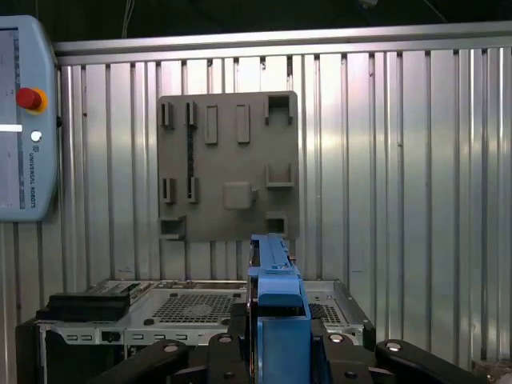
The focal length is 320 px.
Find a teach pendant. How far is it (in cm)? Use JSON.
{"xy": [24, 120], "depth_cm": 45.2}
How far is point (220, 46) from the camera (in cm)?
48.1
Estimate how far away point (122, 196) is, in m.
0.488
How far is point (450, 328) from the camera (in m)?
0.460
